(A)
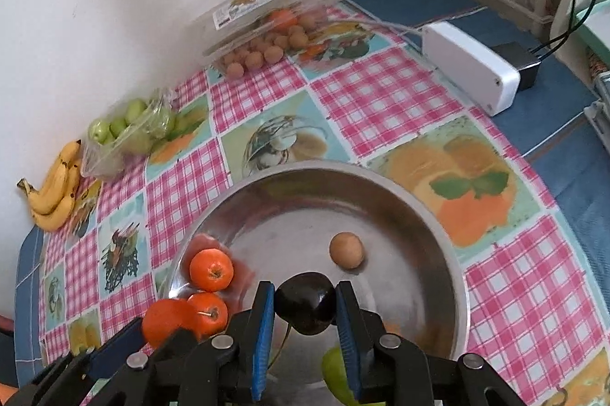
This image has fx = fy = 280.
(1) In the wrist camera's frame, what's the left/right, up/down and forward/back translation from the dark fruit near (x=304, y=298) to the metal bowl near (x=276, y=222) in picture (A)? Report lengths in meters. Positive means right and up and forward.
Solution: [-0.023, 0.030, 0.129]
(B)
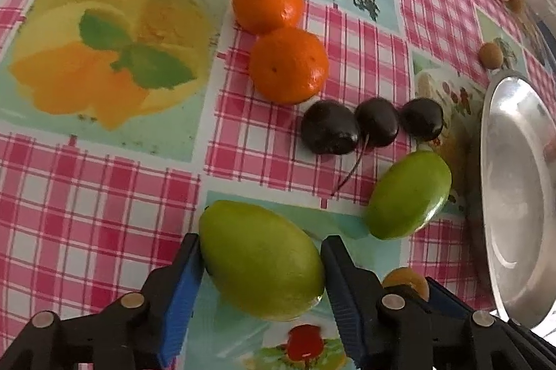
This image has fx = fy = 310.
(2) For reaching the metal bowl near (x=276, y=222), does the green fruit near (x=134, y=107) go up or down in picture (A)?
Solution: down
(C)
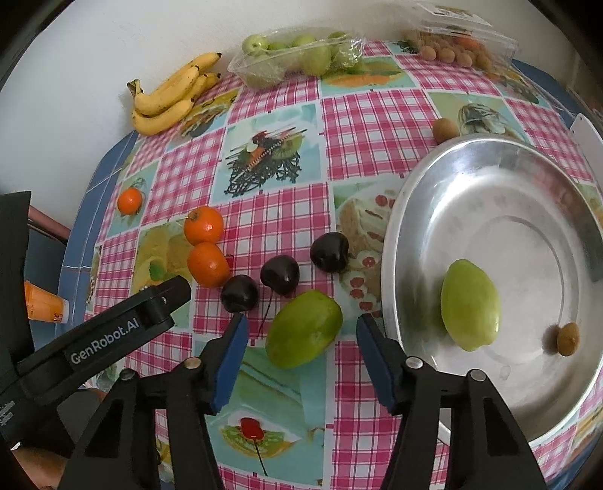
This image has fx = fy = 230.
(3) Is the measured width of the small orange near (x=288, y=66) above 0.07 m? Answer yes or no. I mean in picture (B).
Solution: no
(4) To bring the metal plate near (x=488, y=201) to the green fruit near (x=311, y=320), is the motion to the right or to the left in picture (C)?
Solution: left
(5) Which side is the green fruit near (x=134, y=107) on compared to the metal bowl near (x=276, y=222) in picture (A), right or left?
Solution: left
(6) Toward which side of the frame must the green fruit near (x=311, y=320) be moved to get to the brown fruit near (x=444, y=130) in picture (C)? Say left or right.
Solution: right
